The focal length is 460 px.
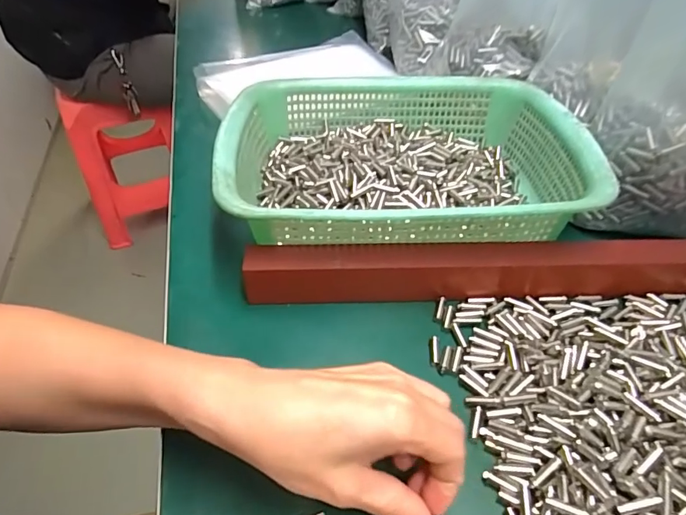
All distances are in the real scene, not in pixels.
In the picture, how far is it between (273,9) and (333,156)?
0.60m

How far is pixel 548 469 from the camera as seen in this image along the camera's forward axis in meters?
0.25

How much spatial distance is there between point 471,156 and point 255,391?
1.110 feet

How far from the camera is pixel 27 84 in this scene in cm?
146.6

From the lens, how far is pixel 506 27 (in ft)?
1.63

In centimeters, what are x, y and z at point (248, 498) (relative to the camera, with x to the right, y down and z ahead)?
(-5.1, 13.0, 24.7)

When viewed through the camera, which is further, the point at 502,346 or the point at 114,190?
the point at 114,190

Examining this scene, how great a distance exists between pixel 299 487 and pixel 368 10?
71.4 cm

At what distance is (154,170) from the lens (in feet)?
6.05

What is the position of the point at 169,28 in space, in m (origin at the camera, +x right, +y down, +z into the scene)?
(-0.459, -0.604, 1.208)

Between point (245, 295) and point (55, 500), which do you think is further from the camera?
point (55, 500)

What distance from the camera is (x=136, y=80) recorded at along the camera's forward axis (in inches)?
46.26

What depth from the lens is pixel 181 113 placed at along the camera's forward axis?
551mm

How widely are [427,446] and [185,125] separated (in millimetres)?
460

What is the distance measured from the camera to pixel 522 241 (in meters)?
0.35

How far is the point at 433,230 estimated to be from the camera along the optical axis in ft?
1.09

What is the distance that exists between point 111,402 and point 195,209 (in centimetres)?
21.4

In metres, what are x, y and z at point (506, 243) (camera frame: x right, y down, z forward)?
(0.123, -0.010, 0.344)

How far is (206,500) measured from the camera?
24.5cm

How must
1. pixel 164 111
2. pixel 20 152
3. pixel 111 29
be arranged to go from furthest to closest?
1. pixel 20 152
2. pixel 164 111
3. pixel 111 29

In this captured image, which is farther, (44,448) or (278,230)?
(44,448)

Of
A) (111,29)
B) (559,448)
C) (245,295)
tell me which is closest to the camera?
(559,448)

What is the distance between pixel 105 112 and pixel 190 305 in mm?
1101
